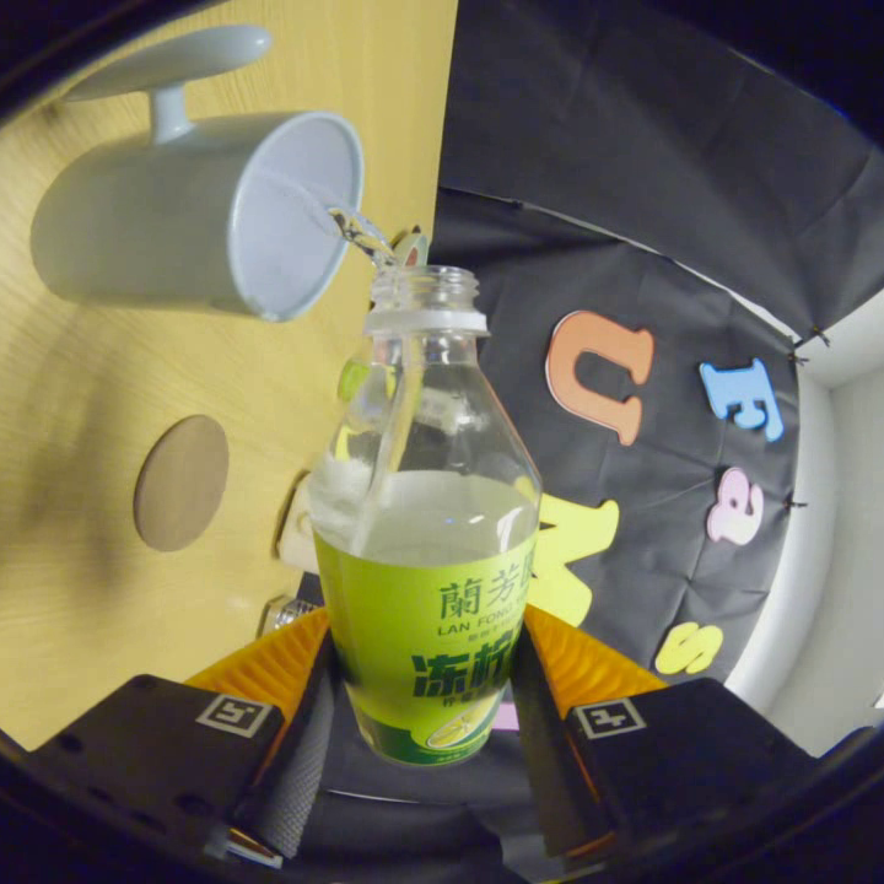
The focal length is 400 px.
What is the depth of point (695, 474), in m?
0.848
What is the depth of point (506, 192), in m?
0.778
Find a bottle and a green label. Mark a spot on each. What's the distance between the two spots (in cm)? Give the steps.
Bottle: pixel (424, 486), depth ≈ 9.0 cm
Green label: pixel (424, 621), depth ≈ 8.9 cm
Gap in the image plane ≈ 3.9 cm
Depth gap = 9.0 − 8.9 = 0.1 cm
Total distance = √(gap in the image plane² + depth gap²) = √(3.9² + 0.1²) = 3.9 cm
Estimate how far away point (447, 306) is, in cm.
9.5
